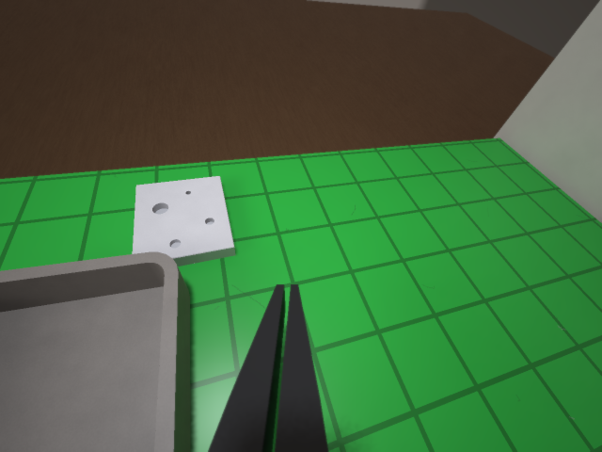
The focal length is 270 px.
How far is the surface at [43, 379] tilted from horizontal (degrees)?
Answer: 0
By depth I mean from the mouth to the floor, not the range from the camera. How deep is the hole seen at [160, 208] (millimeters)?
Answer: 7
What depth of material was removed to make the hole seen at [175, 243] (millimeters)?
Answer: 4
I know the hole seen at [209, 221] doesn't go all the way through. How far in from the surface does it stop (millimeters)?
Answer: 5
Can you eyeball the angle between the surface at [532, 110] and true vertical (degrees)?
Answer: 0
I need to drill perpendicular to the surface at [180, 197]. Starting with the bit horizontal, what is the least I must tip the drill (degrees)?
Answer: 90
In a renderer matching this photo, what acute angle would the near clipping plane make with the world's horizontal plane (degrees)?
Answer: 39
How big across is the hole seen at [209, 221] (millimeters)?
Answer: 8
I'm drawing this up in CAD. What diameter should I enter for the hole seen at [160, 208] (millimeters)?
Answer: 13
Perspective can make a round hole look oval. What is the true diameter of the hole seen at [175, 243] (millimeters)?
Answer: 8
